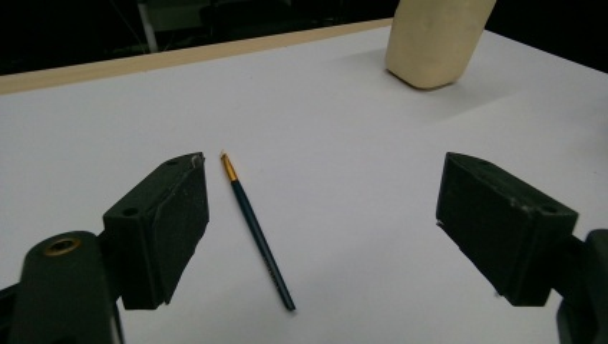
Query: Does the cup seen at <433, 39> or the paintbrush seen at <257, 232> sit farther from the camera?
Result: The cup
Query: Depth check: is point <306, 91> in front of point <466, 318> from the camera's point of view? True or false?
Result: False
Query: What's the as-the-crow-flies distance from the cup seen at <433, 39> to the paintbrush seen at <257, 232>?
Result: 28.8 cm
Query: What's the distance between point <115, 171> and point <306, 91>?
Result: 22.0 cm
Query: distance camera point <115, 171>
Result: 25.3 cm
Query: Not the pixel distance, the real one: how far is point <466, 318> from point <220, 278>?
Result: 15.2 cm
